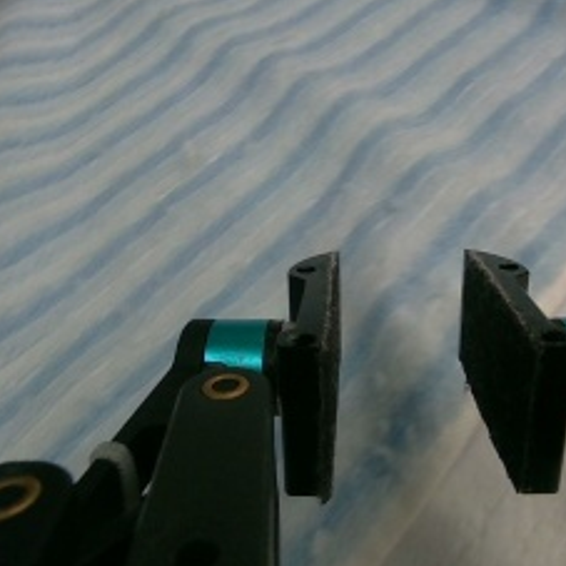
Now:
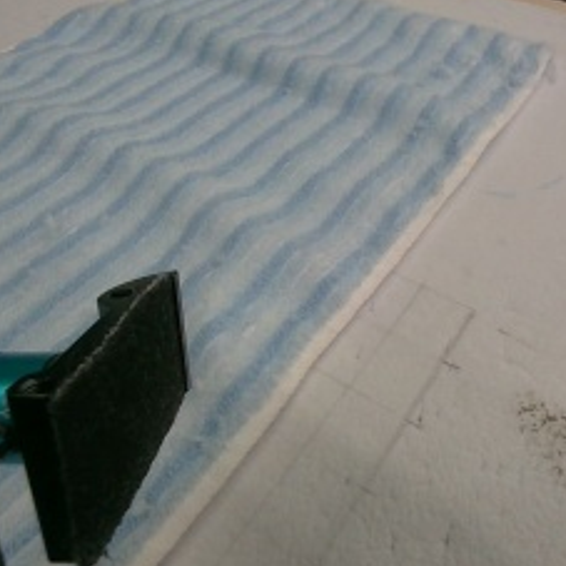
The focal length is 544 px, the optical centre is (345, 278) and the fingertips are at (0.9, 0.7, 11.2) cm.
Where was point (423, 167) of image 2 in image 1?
out of view
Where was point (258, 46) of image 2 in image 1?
out of view
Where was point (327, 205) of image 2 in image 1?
[524, 145]
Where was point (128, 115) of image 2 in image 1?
[271, 16]
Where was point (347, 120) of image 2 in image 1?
[543, 33]
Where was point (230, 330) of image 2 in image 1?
[413, 303]
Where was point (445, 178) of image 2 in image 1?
out of view
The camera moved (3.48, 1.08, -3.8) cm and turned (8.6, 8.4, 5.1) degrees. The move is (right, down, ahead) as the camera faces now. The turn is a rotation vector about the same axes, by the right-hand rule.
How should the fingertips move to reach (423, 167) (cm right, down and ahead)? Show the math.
Match in image 1: out of view, so can't triangulate
Depth ≈ 23.7 cm
Right of the camera = (x − centre x) × depth ÷ focal length = (423 − 345) × 23.7 ÷ 544 = 3.4 cm
Down from the camera = (y − centre y) × depth ÷ focal length = (167 − 278) × 23.7 ÷ 544 = -4.8 cm
From the fingertips = (right, down, depth) − fingertips = (3.4, -4.8, 23.7) − (0.9, 0.7, 11.2) = (2.5, -5.5, 12.5) cm
Is that point where the fingertips would close? no
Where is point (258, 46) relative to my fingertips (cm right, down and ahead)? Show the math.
Match in image 1: out of view, so can't triangulate
Depth ≈ 30.6 cm
Right of the camera ≈ -5.0 cm
Down from the camera ≈ -13.2 cm
From the fingertips = (right, down, depth) − fingertips = (-5.0, -13.2, 30.6) − (0.9, 0.7, 11.2) = (-5.9, -13.9, 19.4) cm
Is that point where the fingertips would close? no
